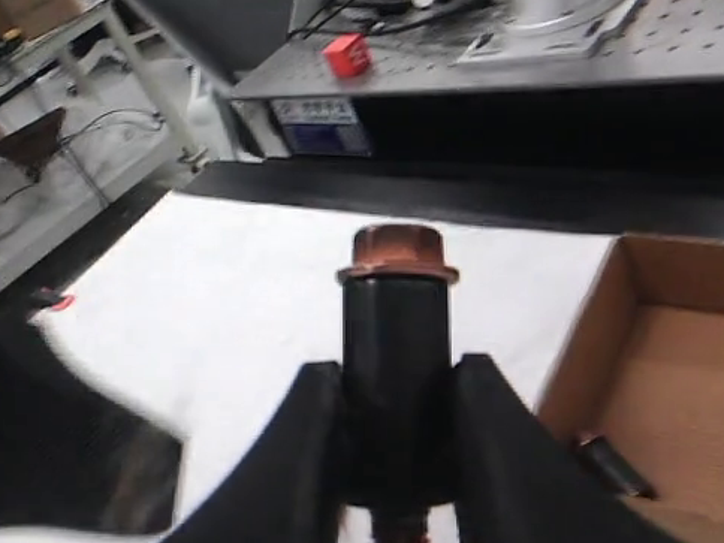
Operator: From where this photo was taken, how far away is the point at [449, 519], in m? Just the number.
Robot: 0.372
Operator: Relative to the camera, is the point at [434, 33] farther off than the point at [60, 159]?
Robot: No.
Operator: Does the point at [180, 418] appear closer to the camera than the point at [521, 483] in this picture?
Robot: No.
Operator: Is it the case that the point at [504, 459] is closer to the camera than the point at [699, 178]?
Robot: Yes.
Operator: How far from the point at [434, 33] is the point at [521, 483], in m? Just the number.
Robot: 0.664
